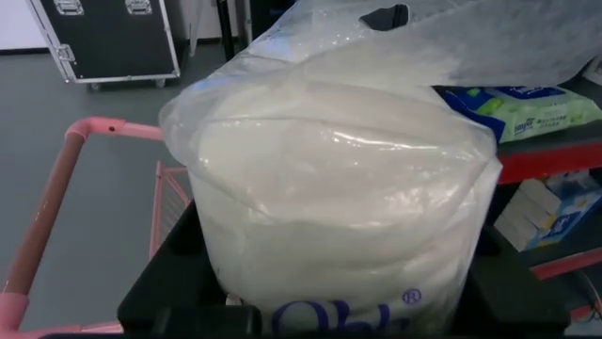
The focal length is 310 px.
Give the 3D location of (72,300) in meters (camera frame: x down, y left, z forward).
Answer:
(0.507, 0.913, 1.244)

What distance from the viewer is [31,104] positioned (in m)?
2.246

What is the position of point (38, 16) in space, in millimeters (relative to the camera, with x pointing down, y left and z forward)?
(-963, 1576, 1861)

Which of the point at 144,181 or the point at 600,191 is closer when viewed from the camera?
the point at 600,191

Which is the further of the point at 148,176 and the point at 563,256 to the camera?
the point at 148,176

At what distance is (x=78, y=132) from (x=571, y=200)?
106.6 centimetres

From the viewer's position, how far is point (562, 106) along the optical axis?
44.8 centimetres

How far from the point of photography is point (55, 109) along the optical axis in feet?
7.272

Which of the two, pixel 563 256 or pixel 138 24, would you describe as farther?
pixel 138 24

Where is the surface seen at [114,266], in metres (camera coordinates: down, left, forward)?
(0.401, 0.817, 1.362)

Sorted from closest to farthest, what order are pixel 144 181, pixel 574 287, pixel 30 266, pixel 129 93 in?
pixel 30 266, pixel 574 287, pixel 144 181, pixel 129 93

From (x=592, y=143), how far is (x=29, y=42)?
3.563 metres

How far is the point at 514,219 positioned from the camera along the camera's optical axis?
0.819 metres

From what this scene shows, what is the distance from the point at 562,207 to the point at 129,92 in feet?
8.895

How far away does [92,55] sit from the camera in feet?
6.839

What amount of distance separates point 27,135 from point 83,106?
395mm

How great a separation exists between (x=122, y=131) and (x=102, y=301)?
3.308 ft

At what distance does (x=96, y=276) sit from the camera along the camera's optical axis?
1.325m

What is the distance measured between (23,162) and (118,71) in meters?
0.838

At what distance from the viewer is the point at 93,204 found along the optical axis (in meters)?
1.578

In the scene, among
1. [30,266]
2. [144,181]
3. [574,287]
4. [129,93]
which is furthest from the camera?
[129,93]

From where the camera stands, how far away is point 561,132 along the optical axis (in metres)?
0.482

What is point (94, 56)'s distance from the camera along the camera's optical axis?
6.879ft
